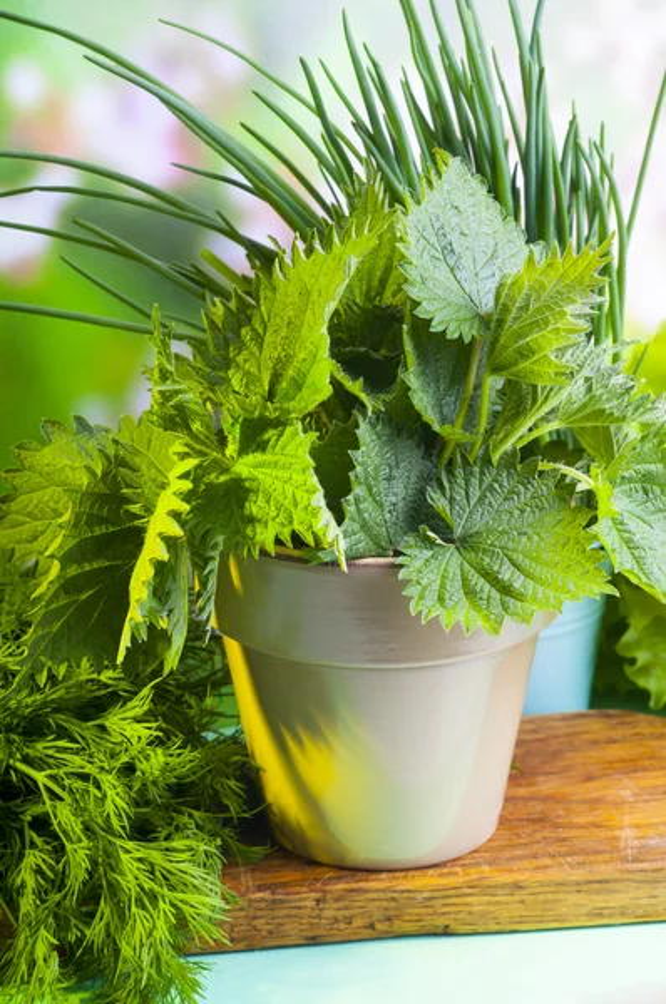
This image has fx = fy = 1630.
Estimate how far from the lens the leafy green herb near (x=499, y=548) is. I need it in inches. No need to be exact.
23
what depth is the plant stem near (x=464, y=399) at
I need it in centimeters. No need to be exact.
58
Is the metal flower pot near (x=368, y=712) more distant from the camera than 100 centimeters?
No
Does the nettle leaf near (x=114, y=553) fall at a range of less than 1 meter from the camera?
Yes
